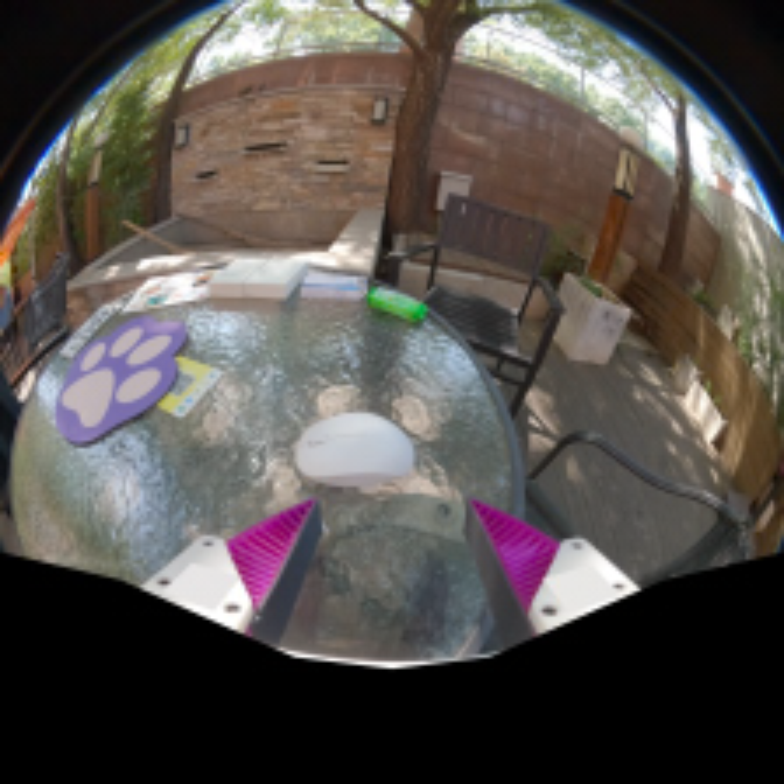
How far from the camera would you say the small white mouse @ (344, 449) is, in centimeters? About 23.6 centimeters.
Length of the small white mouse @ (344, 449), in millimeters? Estimated 95 millimeters.
